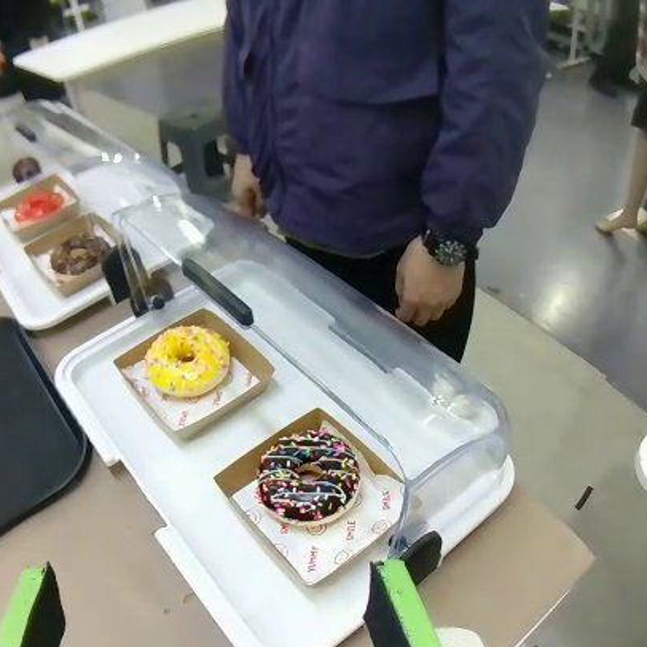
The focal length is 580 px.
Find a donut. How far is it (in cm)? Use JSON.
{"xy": [308, 474], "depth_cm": 51.9}
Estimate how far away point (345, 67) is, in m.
0.559
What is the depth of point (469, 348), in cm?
175.3
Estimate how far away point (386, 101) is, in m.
0.565
